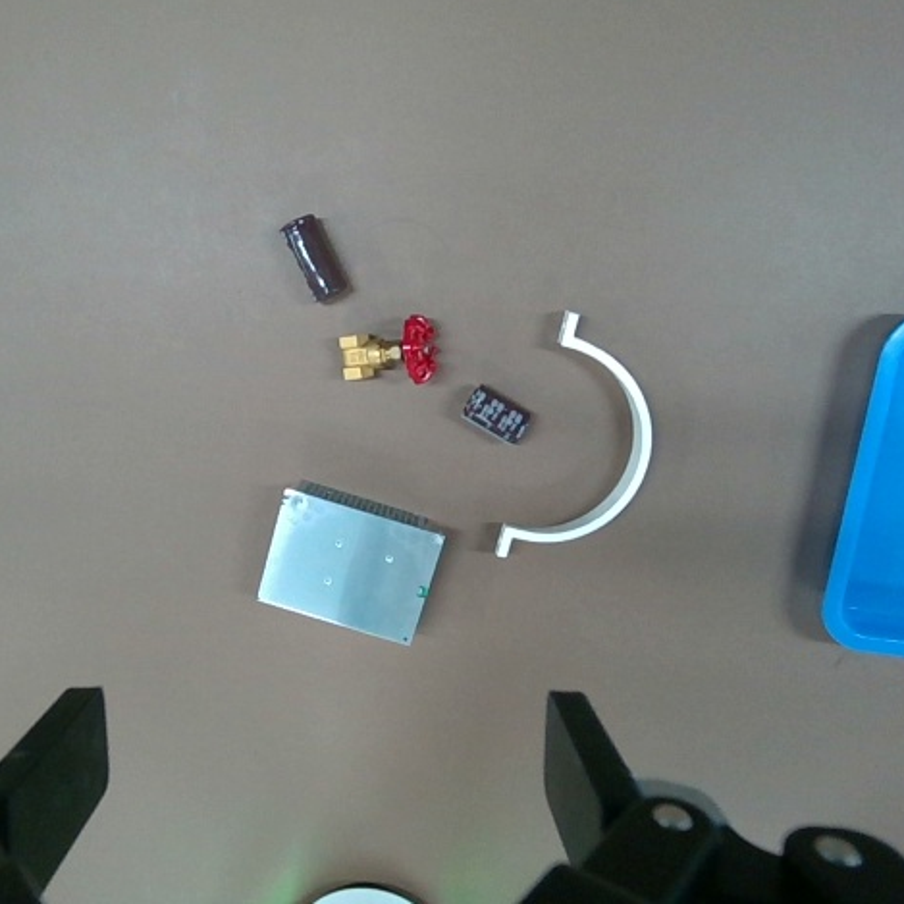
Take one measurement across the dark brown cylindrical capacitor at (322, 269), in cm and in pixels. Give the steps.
True span ≈ 6.5 cm
Edges: (297, 219), (336, 298)
Span in pixels = √((336 − 297)² + (298 − 219)²) = 88 px
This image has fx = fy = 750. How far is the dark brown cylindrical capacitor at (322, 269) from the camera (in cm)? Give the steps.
Distance = focal length × true span / span in pixels = 750 × 6.5 / 88 = 55.4 cm
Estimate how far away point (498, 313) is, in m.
0.58
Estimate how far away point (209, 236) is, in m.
0.59
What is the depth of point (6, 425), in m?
0.63
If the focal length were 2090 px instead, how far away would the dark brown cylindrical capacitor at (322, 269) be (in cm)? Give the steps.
Distance = focal length × true span / span in pixels = 2090 × 6.5 / 88 = 154.4 cm
